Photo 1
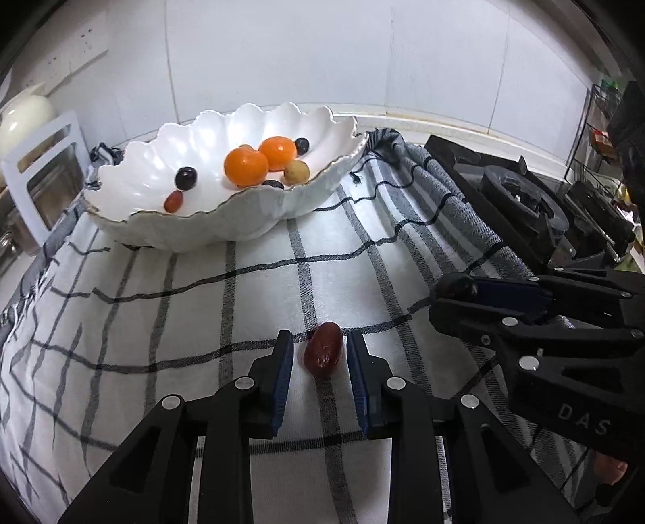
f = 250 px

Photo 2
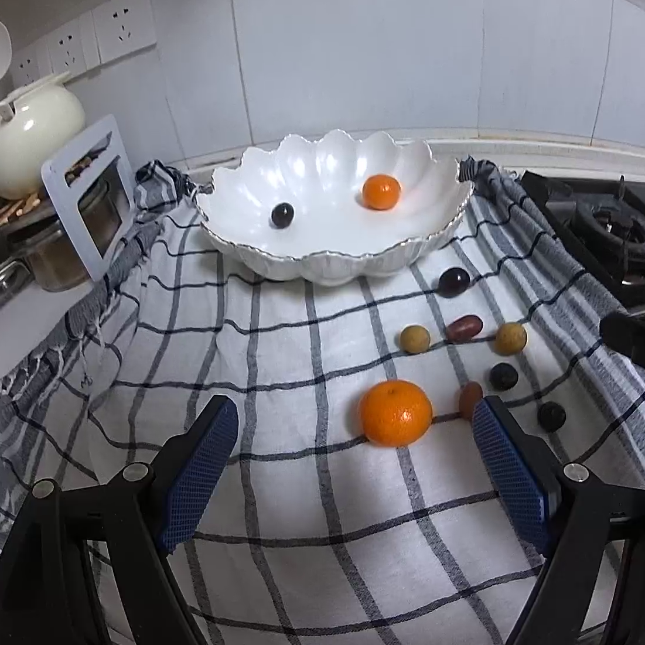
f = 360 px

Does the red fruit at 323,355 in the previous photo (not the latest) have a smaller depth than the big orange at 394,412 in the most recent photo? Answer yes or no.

yes

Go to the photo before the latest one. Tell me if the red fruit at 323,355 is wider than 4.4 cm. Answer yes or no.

no

